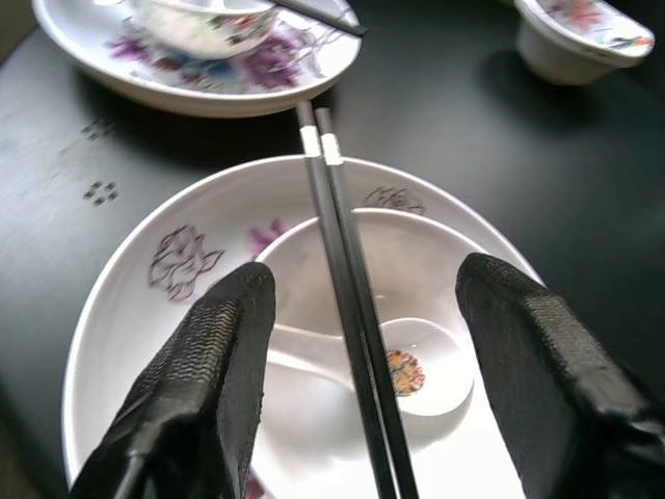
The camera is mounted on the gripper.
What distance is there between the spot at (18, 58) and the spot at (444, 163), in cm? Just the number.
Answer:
29.0
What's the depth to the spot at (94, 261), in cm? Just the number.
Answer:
19.8
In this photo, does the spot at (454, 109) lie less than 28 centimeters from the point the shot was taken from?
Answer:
No
